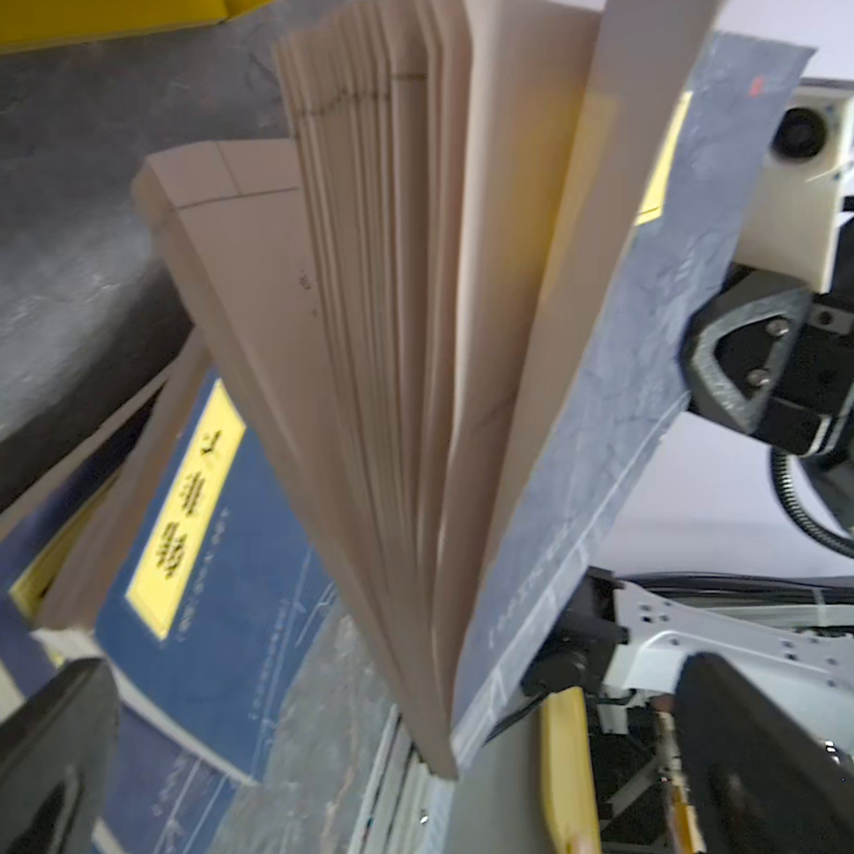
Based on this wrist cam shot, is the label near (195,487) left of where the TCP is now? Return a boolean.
true
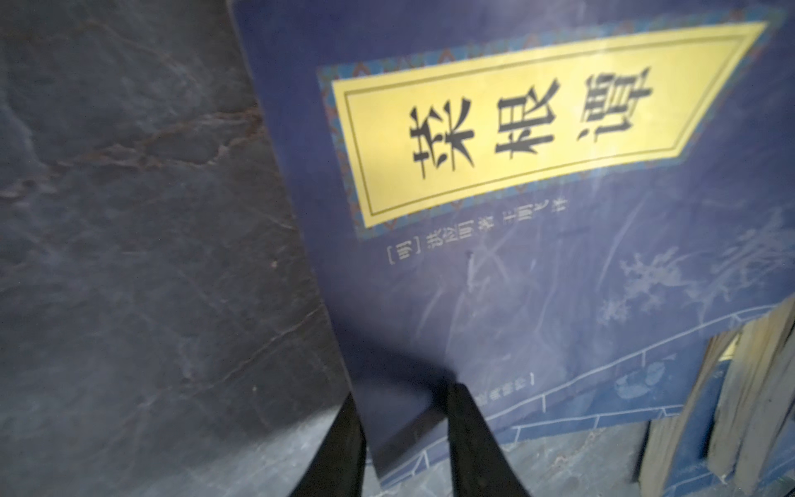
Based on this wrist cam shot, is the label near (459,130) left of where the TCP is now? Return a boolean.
false
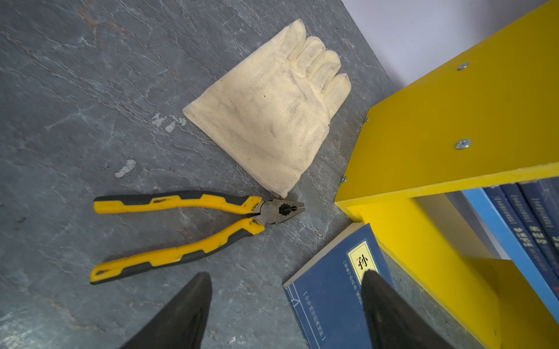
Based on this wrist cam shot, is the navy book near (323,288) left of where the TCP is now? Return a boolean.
false
